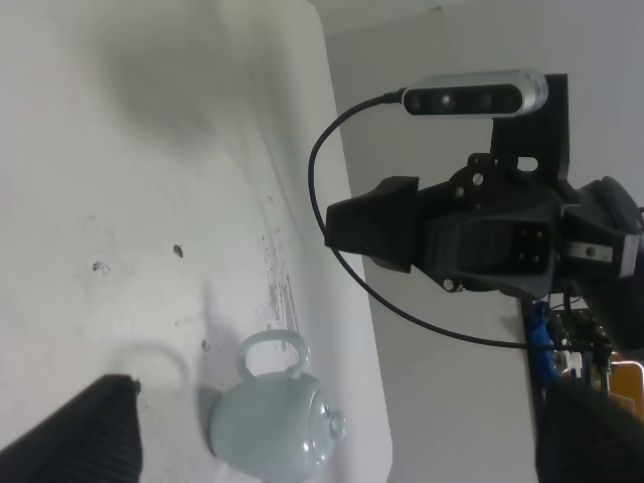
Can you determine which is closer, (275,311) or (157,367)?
(157,367)

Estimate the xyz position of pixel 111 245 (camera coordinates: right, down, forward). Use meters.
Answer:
(-0.132, 0.000, 0.376)

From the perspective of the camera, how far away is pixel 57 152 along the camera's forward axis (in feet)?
1.121

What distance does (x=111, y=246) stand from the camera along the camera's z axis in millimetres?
375

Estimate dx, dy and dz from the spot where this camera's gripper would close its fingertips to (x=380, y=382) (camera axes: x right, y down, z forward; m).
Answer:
(0.080, 0.185, 0.834)

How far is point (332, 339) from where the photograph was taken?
74.8 cm

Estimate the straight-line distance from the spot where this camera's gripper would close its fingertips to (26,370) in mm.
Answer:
237

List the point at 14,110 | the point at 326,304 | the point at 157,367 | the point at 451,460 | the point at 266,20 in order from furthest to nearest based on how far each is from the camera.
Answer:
the point at 451,460, the point at 326,304, the point at 266,20, the point at 157,367, the point at 14,110

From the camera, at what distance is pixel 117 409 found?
0.356 feet

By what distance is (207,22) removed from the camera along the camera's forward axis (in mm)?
538

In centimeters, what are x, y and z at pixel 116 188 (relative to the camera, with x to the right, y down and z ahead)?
(-13.3, -3.6, 38.7)

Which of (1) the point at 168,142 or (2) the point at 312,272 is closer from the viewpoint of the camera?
(1) the point at 168,142

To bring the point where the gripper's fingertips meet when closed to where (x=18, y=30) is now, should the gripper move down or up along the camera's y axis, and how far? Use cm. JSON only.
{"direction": "up", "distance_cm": 14.3}

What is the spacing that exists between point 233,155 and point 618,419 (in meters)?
0.485

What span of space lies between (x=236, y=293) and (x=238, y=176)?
0.360ft

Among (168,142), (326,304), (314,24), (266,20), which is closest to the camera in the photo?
(168,142)

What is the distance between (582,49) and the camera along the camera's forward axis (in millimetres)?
763

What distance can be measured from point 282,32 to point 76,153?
431mm

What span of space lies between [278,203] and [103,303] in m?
0.298

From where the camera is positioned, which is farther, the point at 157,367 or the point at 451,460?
the point at 451,460

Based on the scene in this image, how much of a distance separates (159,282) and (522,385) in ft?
2.194

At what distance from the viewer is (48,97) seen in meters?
0.340

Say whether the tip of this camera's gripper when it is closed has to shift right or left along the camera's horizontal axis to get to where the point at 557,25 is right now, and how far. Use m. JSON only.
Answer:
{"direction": "right", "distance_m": 0.283}

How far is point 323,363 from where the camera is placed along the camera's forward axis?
706 millimetres

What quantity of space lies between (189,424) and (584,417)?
1.226 feet

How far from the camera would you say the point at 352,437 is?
781mm

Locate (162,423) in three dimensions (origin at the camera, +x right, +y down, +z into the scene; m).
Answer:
(-0.109, 0.117, 0.405)
